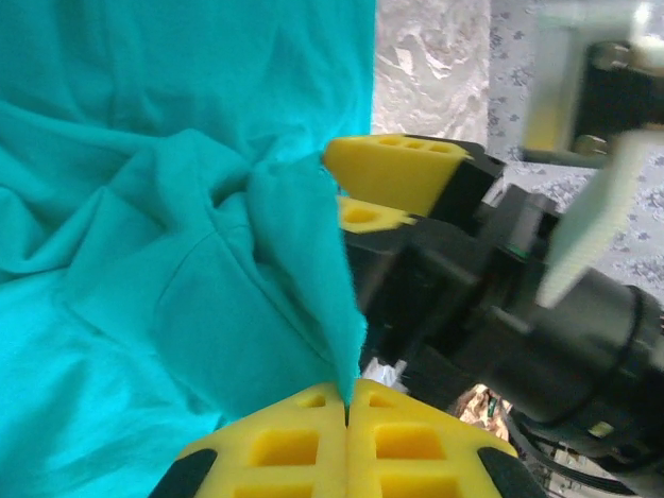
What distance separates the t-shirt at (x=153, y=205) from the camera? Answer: 6.5 inches
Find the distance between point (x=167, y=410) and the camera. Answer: 7.8 inches
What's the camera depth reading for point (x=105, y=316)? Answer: 6.2 inches
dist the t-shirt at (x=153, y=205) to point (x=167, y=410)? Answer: 3.9 inches
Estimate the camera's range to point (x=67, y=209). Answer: 6.5 inches
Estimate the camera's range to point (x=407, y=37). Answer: 14.6 inches
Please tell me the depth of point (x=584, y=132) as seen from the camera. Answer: 3.9 inches
